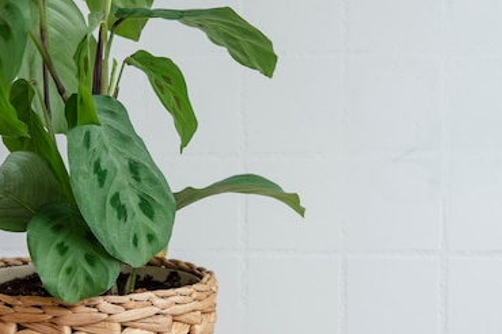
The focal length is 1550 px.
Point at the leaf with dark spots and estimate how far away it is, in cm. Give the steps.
Position in the image: (120, 186)
Edges: (94, 98), (145, 261)
Size in the image = sqrt((145 - 94)^2 + (261 - 98)^2) = 171 px
True size ≈ 9.8 cm
Distance = focal length * true size / size in the image = 1550 * 9.8 / 171 = 88.8 cm
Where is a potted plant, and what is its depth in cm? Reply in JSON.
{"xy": [83, 219], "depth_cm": 91.8}
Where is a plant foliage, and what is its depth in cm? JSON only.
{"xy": [75, 93], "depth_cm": 95.2}
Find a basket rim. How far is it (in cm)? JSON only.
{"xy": [54, 302], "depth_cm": 91.6}
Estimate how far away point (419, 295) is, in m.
1.171
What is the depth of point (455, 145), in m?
1.163
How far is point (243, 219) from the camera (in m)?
1.170
